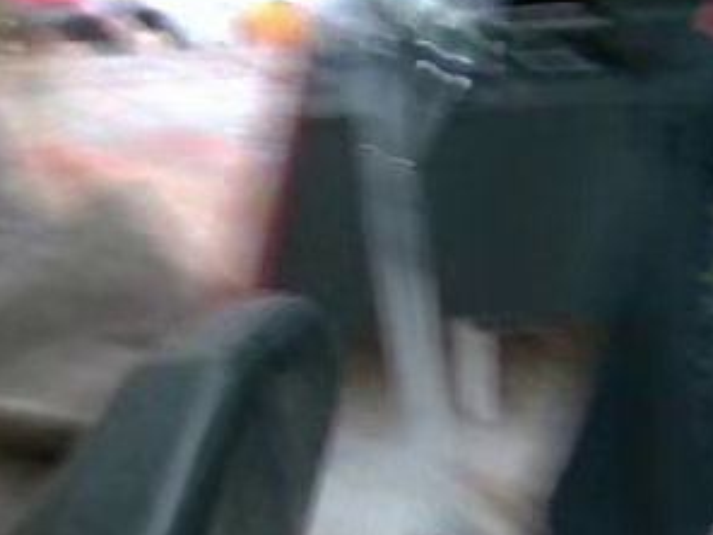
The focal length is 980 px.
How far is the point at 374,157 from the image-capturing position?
28.11 inches

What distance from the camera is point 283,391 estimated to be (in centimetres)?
7.9

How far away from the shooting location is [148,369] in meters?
0.077

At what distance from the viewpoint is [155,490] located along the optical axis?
63 mm

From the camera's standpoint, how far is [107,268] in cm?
22.2

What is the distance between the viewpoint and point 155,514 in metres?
0.061

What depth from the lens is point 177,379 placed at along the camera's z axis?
0.244ft

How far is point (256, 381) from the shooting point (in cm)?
7.6
